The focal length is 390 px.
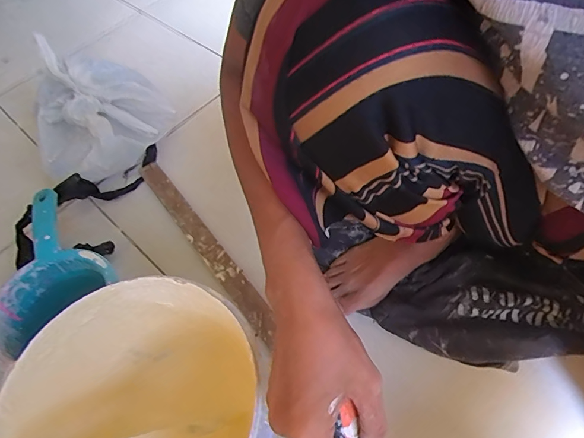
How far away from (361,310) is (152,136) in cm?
46.5

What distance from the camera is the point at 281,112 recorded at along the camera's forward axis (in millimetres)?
205

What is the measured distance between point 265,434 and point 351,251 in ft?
1.011

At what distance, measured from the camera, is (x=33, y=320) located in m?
0.476

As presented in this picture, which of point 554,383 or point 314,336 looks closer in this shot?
point 314,336

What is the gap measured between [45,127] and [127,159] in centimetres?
15.5

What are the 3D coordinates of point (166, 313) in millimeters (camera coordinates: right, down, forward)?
(-134, 101, 415)

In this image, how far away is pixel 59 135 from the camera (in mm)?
681

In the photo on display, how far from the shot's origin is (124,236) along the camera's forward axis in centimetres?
62.3

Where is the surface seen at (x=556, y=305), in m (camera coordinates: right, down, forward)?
(0.325, 0.106, 0.477)

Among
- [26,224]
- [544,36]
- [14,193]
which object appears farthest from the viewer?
[14,193]

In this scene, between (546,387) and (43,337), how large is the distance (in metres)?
0.535

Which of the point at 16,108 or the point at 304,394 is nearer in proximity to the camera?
the point at 304,394

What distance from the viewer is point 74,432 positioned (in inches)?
15.16

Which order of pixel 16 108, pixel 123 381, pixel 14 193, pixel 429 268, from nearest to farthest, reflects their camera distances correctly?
pixel 123 381 → pixel 429 268 → pixel 14 193 → pixel 16 108

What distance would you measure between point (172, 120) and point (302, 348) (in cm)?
58.5

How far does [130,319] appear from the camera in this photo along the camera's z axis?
0.401 metres

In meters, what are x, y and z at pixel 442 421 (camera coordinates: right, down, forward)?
(0.173, 0.232, 0.445)

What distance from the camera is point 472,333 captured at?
18.74 inches

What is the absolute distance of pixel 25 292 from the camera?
46.3cm

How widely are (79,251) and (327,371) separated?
353mm

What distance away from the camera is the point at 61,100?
0.650m

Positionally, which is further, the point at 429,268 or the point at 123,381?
the point at 429,268
